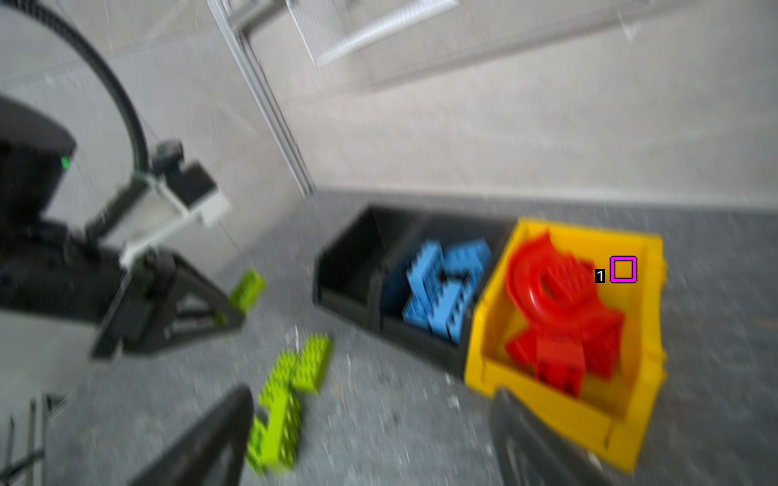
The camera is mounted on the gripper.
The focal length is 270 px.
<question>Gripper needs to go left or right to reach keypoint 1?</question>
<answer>right</answer>
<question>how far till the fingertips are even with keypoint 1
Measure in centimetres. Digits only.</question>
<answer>16.8</answer>
